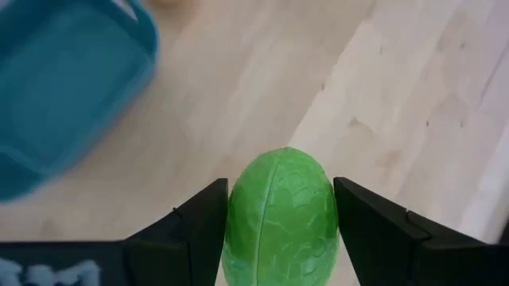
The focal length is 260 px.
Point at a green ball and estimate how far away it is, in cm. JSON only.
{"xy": [281, 243], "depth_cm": 8.1}
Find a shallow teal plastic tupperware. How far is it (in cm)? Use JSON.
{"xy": [78, 48], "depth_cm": 20.3}
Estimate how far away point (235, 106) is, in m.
0.24
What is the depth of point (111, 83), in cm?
21.0
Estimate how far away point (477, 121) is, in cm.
31.0
